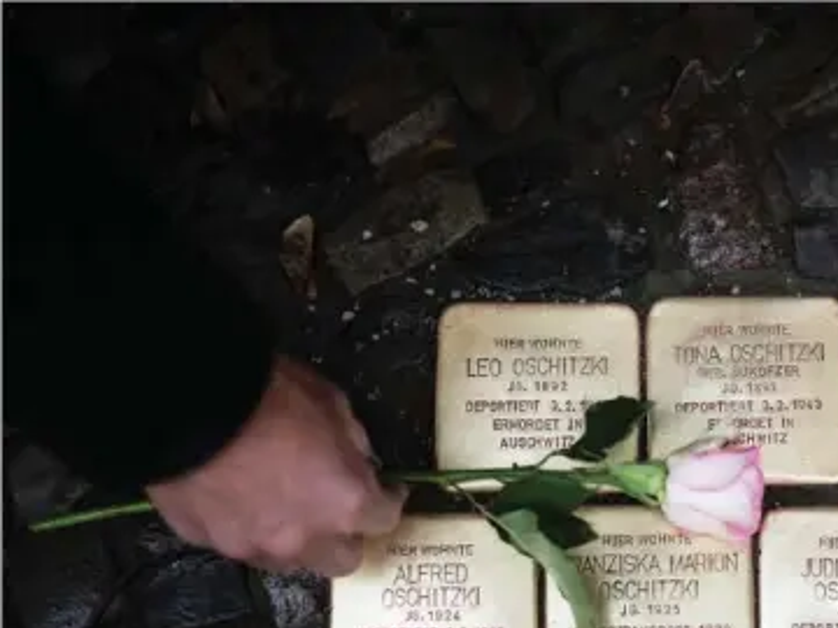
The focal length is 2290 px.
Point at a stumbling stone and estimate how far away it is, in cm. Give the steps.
Location: (683, 624)
Opposite edges: (548, 622), (753, 610)
Size in pixels = sqrt((753 - 548)**2 + (622 - 610)**2) = 205 px
Physical size ~ 9.7 cm
Distance = focal length * physical size / size in pixels = 2290 * 9.7 / 205 = 108.4 cm
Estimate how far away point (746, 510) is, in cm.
98.3
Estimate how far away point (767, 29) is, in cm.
114.2
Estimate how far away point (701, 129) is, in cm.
113.4
